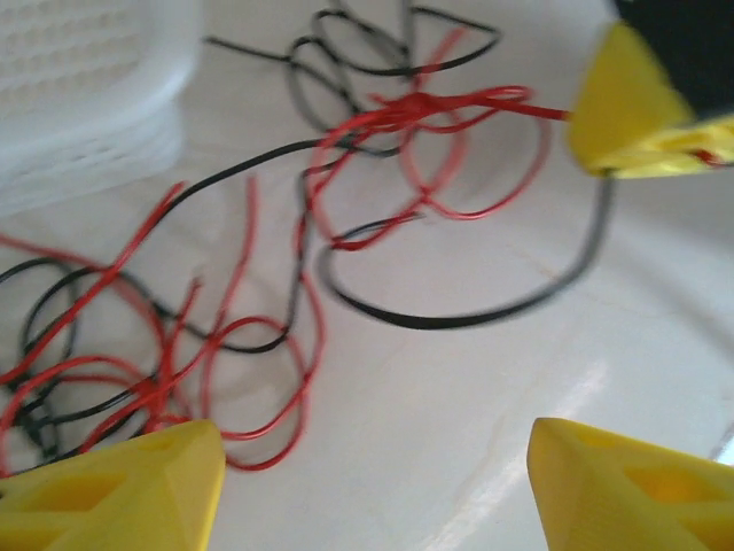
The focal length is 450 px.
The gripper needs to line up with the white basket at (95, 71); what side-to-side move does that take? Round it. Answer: Left: 0.15 meters
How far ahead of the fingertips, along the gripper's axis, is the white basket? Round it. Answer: 0.19 meters
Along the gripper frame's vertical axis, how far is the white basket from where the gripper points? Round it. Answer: Up: 0.07 meters
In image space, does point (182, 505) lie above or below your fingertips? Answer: Below
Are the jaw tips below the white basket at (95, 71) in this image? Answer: Yes
